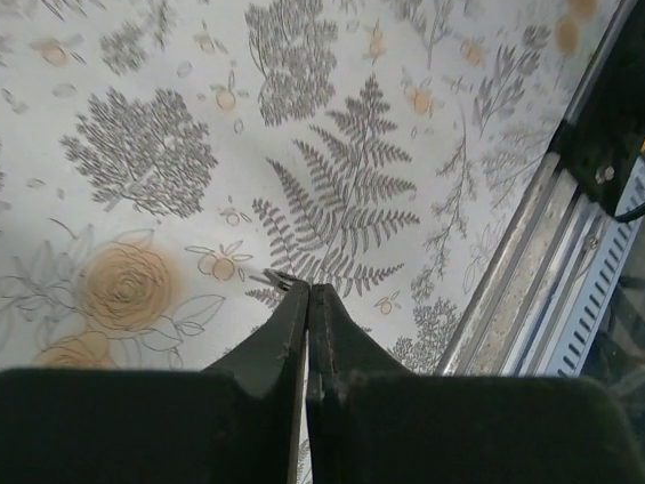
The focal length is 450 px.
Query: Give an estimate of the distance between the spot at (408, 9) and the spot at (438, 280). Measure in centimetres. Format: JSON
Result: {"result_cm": 16.4}
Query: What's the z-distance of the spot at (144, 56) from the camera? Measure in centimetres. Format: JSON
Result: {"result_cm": 19.3}
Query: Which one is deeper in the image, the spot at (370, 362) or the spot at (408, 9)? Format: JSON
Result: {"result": "spot at (408, 9)"}
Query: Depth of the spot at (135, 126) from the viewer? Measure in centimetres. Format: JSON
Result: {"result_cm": 19.2}
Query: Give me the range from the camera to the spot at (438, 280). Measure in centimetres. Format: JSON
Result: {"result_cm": 27.8}
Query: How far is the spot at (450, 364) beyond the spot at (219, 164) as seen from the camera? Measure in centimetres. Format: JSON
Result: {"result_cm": 7.4}
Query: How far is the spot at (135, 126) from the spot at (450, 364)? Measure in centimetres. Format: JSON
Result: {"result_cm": 22.8}
